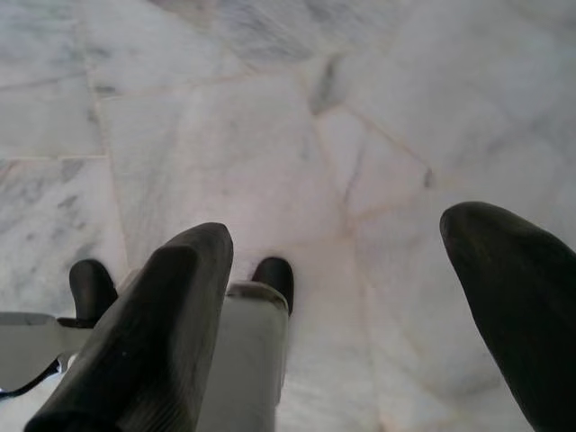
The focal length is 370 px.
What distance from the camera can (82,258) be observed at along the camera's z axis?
65.1cm

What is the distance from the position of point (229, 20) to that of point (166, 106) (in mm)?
189

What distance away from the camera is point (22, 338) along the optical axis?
1.366ft

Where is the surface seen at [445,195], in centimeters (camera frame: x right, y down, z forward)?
(27.5, -3.0, 61.7)

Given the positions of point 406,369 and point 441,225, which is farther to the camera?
point 406,369

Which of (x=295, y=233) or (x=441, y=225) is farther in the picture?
(x=295, y=233)

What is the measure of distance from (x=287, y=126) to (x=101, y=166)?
0.343 metres

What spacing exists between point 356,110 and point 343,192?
0.144 m

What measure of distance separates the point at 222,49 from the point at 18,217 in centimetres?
48.1

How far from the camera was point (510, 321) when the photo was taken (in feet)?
0.235

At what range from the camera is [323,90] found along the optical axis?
62.5cm

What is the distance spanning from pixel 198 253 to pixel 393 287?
0.595 m

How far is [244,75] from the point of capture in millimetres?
632

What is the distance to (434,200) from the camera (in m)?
0.618

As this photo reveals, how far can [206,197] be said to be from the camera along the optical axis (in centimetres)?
64.0

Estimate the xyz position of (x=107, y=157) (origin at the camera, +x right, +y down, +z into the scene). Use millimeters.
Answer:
(-322, -99, 647)

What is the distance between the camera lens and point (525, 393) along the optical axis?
0.070 meters

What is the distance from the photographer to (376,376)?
0.622 meters

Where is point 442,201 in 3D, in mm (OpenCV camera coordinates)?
(268, -20, 617)

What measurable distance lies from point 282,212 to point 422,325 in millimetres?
310

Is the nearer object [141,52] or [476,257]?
[476,257]
